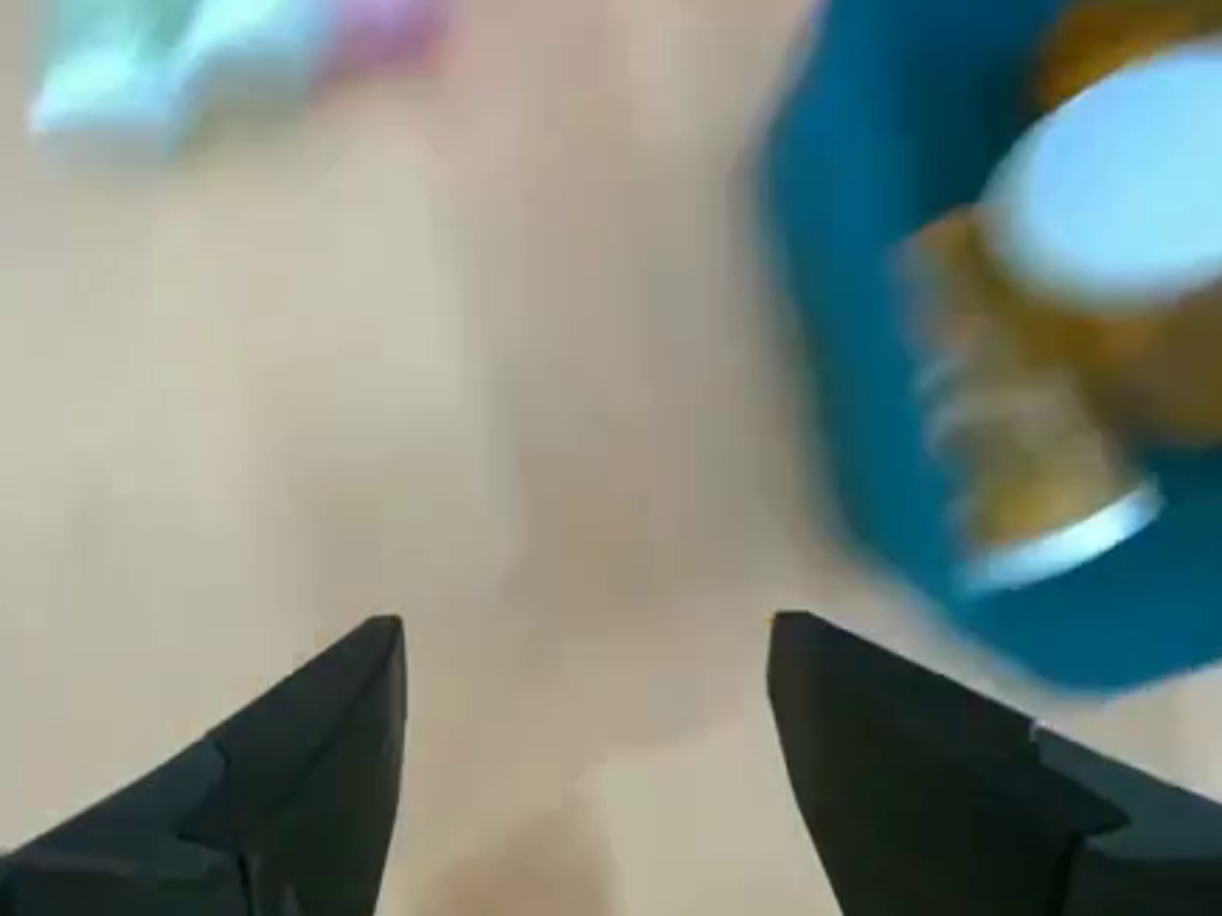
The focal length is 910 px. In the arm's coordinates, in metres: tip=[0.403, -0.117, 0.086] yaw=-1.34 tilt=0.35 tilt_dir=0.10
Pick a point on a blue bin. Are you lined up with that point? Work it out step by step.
Blue bin: pixel (1192, 563)
Going straight down, the gripper lands at: (544, 586)
Gap right in the picture ≈ 0.120 m
Gap up in the picture ≈ 0.007 m
Picture right, in the arm's axes = (cos(yaw), sin(yaw)) = (cos(-1.34), sin(-1.34)) = (0.229, -0.973)
Picture up, in the arm's axes = (-sin(yaw), cos(yaw)) = (0.973, 0.229)
Move = gap right × picture right + gap up × picture up = 0.120 × (0.229, -0.973) + 0.007 × (0.973, 0.229) = (0.034, -0.115) m
Goal = tip + move = (0.403, -0.117) + (0.034, -0.115) = (0.437, -0.232) m
Distance to move = √(0.034² + (-0.115)²) = 0.120 m
Lined up (within 0.02 m)? 0.120 ≥ 0.02, so no
